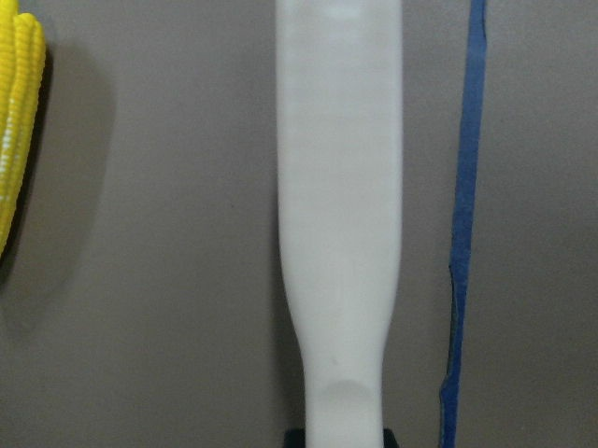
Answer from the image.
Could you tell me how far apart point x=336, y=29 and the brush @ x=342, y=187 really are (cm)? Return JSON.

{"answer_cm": 4.6}

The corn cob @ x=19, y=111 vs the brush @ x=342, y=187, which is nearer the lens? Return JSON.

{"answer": "brush"}

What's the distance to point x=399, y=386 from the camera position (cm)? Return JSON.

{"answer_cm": 22.6}

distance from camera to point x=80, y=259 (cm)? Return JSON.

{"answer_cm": 26.5}

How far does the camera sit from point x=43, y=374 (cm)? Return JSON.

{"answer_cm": 26.5}

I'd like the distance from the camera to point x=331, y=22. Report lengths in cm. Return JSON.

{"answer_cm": 12.7}

